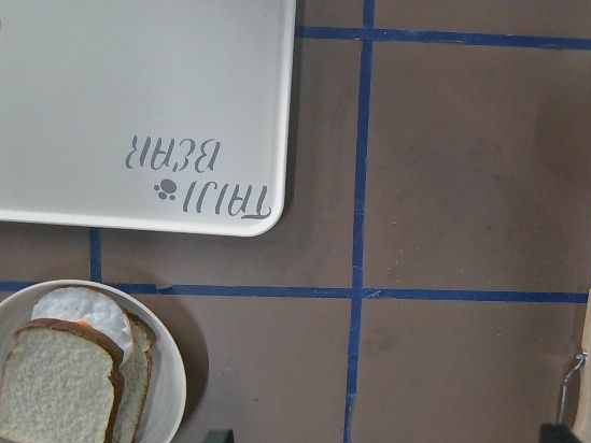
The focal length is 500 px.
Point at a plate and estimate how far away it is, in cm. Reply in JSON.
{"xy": [164, 409], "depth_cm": 47.5}
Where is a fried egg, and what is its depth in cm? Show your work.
Pixel: (82, 305)
Endpoints: (46, 295), (132, 337)
Apparent size = sqrt((132 - 46)**2 + (337 - 295)**2) = 96 px
True size ~ 8.4 cm
Depth = focal length * true size / apparent size = 500 * 8.4 / 96 = 43.8 cm
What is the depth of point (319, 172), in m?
0.46
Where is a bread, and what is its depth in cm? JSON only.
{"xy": [60, 387], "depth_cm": 44.0}
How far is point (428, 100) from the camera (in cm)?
45.4
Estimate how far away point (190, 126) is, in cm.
44.7
